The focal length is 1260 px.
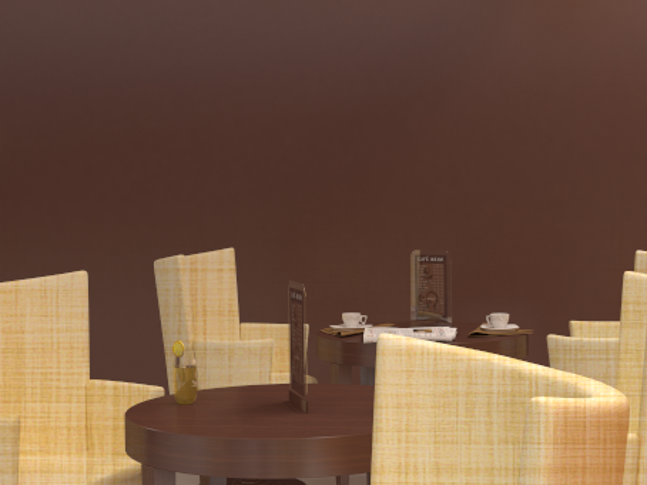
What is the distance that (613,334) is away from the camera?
5552 mm

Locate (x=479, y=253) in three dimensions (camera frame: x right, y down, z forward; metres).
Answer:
(0.82, 0.06, 6.61)

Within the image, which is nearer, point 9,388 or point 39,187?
point 9,388

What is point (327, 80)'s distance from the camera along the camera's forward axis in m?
6.75

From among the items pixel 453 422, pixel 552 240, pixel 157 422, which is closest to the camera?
pixel 453 422

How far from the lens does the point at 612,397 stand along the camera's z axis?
4.94 feet

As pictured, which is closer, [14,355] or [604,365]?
[14,355]

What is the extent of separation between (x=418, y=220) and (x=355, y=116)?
0.65 meters

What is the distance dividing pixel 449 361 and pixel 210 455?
1172 mm

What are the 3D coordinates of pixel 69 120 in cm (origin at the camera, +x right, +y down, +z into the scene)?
(-138, -66, 685)

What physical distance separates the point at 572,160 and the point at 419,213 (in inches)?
33.0

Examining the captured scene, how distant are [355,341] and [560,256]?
1.96 m

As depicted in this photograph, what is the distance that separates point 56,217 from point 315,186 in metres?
1.42

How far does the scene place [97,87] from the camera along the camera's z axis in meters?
6.85

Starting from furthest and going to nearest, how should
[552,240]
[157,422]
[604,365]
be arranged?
[552,240], [604,365], [157,422]

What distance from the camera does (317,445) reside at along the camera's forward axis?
9.71 ft

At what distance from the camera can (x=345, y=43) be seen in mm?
6721

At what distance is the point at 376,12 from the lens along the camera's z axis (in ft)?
21.9

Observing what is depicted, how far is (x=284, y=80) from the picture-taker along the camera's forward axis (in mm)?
6777

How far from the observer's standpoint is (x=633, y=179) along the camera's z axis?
21.0ft

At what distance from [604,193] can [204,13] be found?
233 cm

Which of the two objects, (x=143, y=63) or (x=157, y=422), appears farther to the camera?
(x=143, y=63)

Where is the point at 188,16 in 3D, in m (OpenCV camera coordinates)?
(-0.73, -1.22, 6.82)
